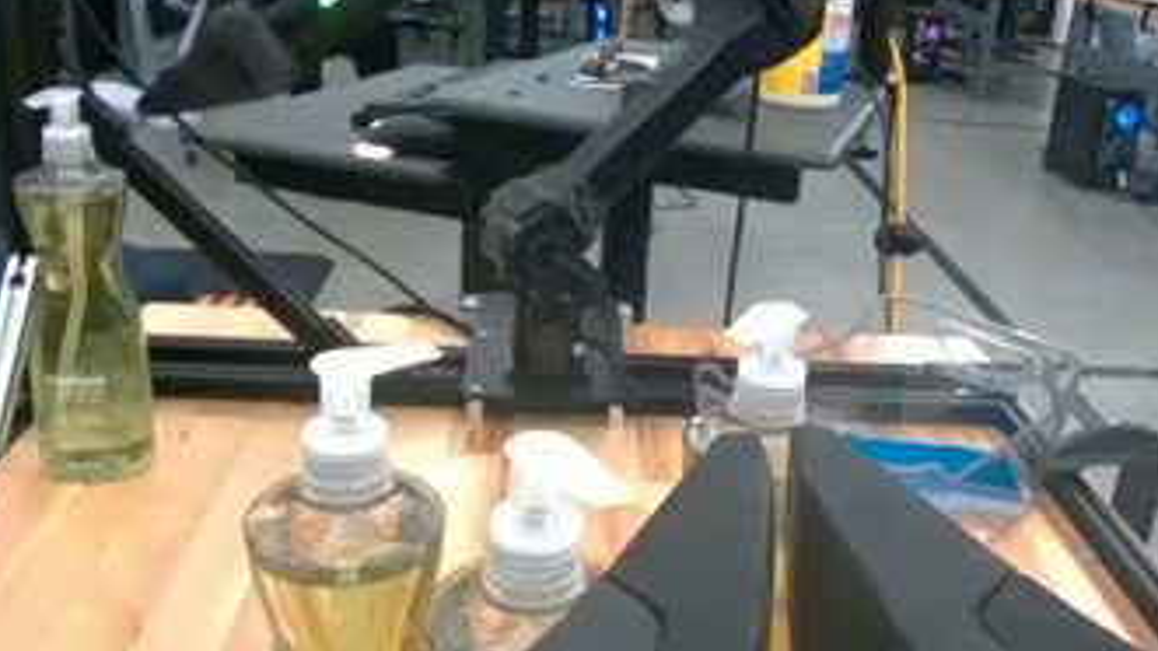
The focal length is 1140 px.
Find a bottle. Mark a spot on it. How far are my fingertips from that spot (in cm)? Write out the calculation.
Where the fingertips would meet: pixel (781, 477), depth ≈ 10.9 cm
Bottle: pixel (71, 190), depth ≈ 67.7 cm
Ahead = object depth - fingertip depth = 67.7 - 10.9 = 56.8 cm
Right of the fingertips ≈ -37.0 cm
Down from the fingertips ≈ -7.5 cm
Straight-line distance = sqrt(ahead^2 + right^2 + down^2) = sqrt(56.8^2 + (-37.0)^2 + (-7.5)^2) = 68.2 cm
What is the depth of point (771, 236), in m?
4.074
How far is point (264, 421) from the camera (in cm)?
82.0
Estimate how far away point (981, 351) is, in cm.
103.2
